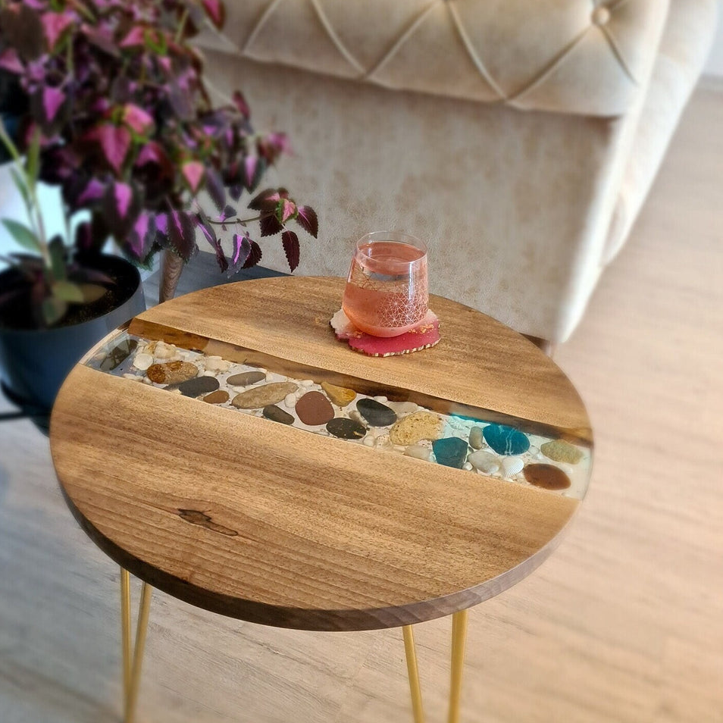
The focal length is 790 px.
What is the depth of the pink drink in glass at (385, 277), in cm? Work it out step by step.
Edges: (386, 231), (386, 337)
Physical size ≈ 7.6 cm
Size in pixels = 337 - 231 = 106 px
Distance from the camera = focal length × physical size / size in pixels = 790 × 7.6 / 106 = 56.6 cm
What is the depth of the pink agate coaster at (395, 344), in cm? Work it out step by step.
Edges: (333, 331), (439, 333)
Physical size ≈ 8.1 cm
Size in pixels = √((439 - 333)² + (333 - 331)²) = 106 px
Distance from the camera = focal length × physical size / size in pixels = 790 × 8.1 / 106 = 60.4 cm
